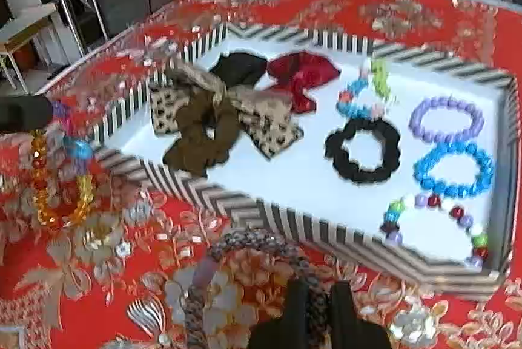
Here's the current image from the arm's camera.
Q1. Turn this photo 90° to the right: does the red bow @ (299, 71) end up below or above the black scrunchie @ (380, 129)?
A1. above

Q2. A person faces the camera. To push the red bow @ (299, 71) toward the black scrunchie @ (380, 129), which way should they slide it, their right or left?
A2. left

Q3. Scanning this photo from bottom to top, which of the black scrunchie @ (380, 129) or the red bow @ (299, 71) do you reach last?
A3. the red bow

